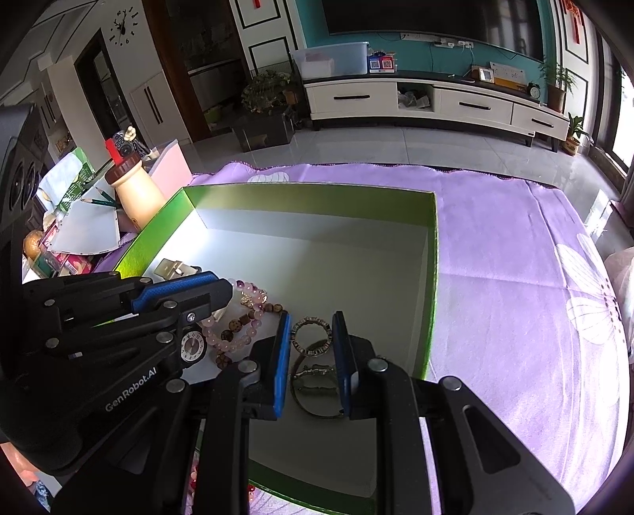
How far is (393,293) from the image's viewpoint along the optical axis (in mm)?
199

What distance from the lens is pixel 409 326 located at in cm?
17.7

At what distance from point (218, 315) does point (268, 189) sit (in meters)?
0.12

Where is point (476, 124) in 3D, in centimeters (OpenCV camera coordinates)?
(111.3, -91.2, 120.4)

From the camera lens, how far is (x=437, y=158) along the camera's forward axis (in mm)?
1149

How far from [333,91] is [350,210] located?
1.54 m

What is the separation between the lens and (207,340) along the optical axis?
18.7 centimetres

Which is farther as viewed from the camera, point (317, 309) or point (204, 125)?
point (204, 125)

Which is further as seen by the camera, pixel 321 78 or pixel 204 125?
pixel 204 125

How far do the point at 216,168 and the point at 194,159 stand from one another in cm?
47.1

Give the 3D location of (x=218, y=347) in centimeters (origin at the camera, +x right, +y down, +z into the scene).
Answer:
(-7.9, 7.5, 18.4)

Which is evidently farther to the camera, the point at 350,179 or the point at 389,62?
the point at 389,62

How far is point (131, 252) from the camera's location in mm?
207

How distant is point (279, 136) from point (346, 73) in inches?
24.95

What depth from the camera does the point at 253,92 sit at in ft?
4.81

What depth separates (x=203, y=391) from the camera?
66 mm

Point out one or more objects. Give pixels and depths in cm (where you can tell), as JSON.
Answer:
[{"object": "round metal link bracelet", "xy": [311, 335]}, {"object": "silver bangle", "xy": [317, 390]}, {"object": "small dial", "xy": [192, 349], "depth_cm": 18.0}]

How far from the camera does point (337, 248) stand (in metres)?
0.24
